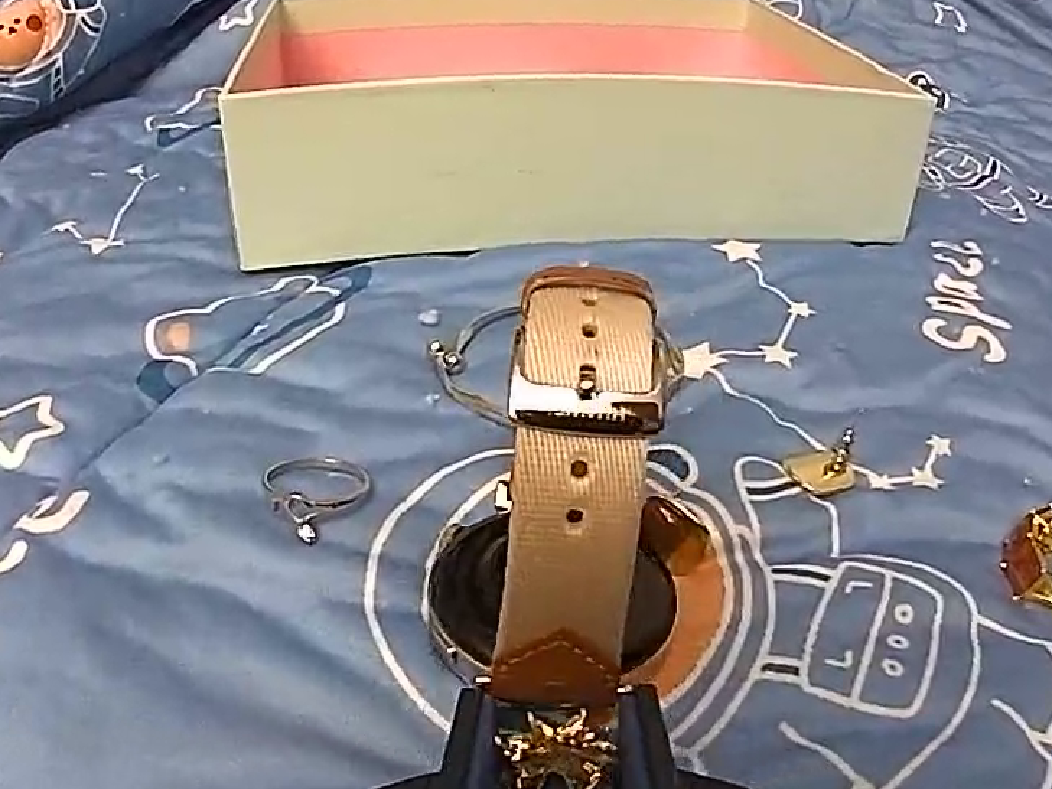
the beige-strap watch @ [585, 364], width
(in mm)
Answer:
16 millimeters
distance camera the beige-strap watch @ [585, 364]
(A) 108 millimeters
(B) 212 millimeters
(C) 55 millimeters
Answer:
(A) 108 millimeters
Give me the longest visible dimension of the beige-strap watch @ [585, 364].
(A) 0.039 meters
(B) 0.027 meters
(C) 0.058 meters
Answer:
(C) 0.058 meters
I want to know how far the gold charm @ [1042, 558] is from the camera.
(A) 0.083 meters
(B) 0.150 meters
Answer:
(B) 0.150 meters
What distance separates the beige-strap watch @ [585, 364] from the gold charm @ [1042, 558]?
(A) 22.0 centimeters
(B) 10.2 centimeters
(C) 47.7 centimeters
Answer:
(B) 10.2 centimeters
